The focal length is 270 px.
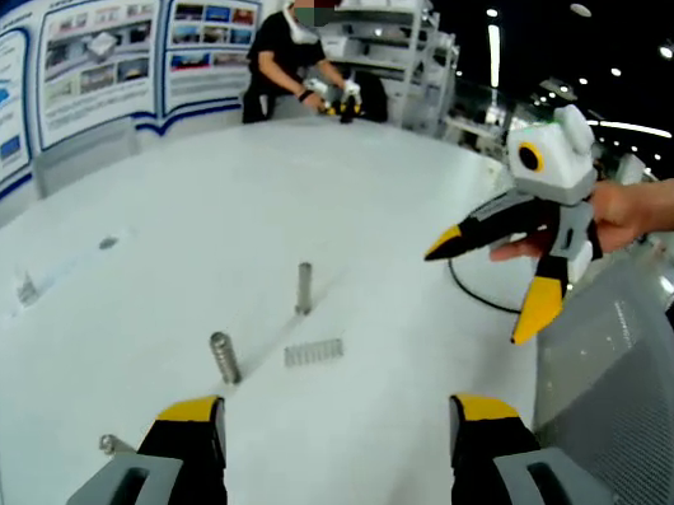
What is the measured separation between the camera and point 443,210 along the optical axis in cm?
53.8

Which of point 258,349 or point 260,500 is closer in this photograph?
point 260,500

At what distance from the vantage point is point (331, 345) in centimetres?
23.7

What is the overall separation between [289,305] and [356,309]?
7.1cm

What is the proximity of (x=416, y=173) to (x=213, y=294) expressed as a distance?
648 mm

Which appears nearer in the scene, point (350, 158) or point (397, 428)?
point (397, 428)

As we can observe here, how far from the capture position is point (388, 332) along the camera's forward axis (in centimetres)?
26.0

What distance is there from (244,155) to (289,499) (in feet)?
2.49

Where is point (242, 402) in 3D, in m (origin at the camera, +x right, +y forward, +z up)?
(-0.076, 0.181, -0.118)

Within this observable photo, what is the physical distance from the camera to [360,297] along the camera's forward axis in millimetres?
298

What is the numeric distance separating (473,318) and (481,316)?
0.01 metres

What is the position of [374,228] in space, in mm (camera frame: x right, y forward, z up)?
(60, 428, 39)

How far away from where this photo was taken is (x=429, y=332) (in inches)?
10.46

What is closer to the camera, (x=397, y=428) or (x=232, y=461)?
(x=232, y=461)

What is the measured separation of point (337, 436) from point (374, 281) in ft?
0.62

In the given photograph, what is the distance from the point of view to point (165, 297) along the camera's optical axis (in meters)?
0.26

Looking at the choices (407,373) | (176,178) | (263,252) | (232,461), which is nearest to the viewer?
(232,461)

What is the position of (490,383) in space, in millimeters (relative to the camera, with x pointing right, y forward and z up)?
(155, 215, -128)

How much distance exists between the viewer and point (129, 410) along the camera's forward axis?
146 millimetres

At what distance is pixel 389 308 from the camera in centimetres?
28.8

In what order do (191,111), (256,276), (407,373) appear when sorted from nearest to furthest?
(407,373)
(256,276)
(191,111)

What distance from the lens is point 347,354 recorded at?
0.23 metres

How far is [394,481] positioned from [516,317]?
266mm
